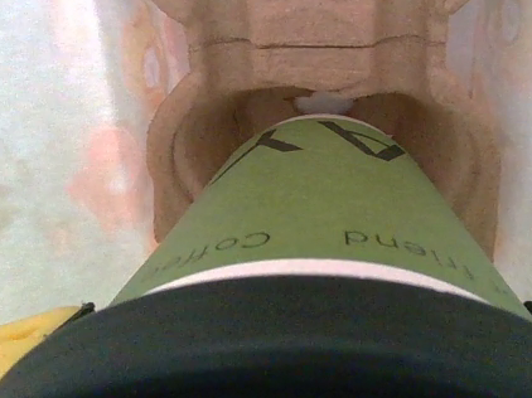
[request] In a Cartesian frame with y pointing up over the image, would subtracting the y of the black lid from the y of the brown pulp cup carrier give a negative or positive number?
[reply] positive
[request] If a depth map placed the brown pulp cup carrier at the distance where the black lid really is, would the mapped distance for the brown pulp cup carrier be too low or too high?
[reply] too low
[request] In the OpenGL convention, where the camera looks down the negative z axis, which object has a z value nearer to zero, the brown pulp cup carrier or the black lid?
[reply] the black lid
